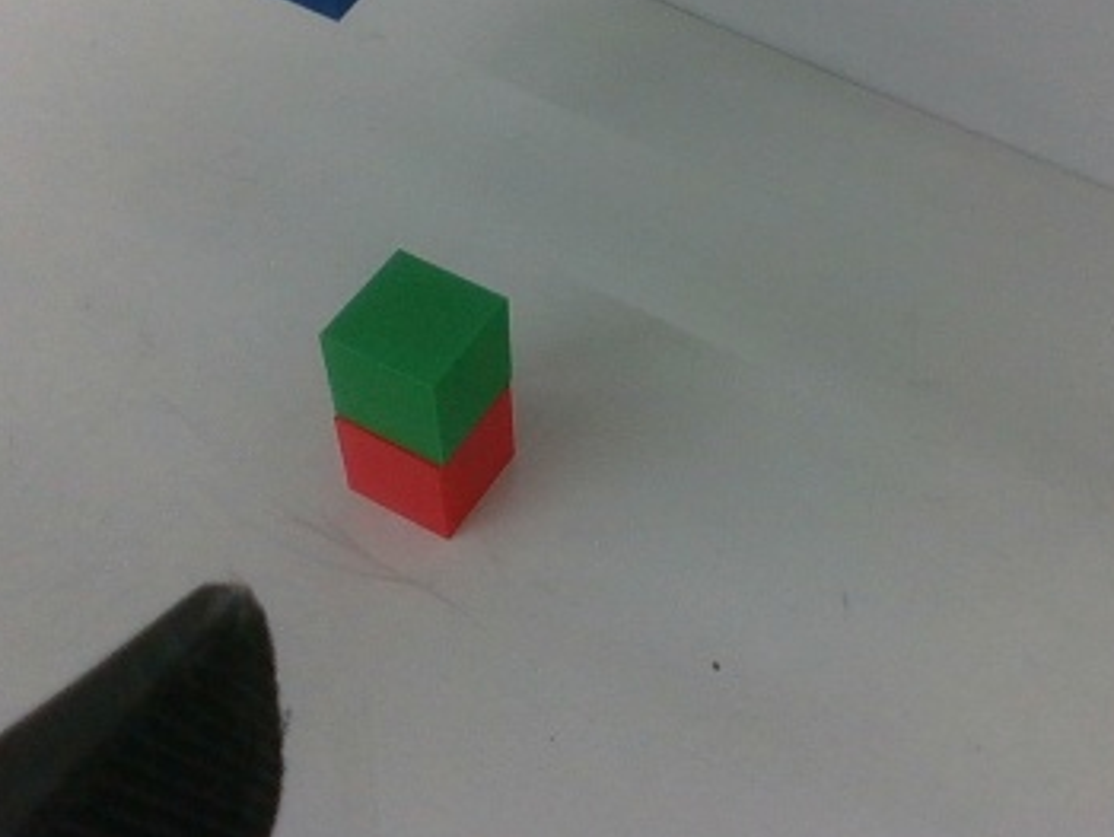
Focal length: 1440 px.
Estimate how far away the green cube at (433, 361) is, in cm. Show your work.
Actual size ≈ 6.9 cm
Edges: (341, 316), (498, 394)
Size in pixels = √((498 − 341)² + (394 − 316)²) = 175 px
Depth = focal length × actual size ÷ size in pixels = 1440 × 6.9 ÷ 175 = 56.8 cm
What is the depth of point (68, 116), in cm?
72.8
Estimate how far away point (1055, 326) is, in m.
0.674
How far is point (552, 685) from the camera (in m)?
0.549
